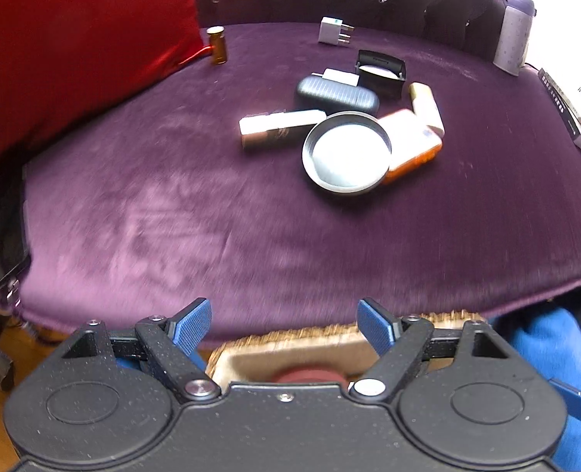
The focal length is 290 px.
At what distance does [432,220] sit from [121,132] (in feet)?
1.084

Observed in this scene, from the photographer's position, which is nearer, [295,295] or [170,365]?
[170,365]

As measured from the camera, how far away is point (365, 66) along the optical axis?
0.298m

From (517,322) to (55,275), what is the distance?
0.477 m

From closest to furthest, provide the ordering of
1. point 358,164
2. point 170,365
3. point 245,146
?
1. point 170,365
2. point 358,164
3. point 245,146

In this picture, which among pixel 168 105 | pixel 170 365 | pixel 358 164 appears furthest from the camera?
pixel 168 105

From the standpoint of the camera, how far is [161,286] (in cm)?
20.3

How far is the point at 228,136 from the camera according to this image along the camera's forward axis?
0.262 m

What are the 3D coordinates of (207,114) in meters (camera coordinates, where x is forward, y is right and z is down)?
(0.276, -0.087, -0.127)

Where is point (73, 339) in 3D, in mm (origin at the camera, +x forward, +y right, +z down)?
(73, -73, 35)

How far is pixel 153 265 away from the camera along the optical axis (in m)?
0.208

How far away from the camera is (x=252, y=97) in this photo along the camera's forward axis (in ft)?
0.951

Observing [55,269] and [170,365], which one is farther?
[55,269]

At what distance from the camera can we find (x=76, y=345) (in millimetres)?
71

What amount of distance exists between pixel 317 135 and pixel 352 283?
129mm

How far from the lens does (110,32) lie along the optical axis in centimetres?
22.0

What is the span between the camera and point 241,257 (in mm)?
214

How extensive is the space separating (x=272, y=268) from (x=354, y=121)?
5.73 inches

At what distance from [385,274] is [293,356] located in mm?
92

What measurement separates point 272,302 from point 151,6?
1.190ft

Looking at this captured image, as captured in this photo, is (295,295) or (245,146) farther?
(245,146)

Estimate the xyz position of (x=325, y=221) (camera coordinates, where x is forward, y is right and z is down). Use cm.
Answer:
(22.7, 2.7, -1.2)

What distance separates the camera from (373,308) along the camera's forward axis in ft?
0.401
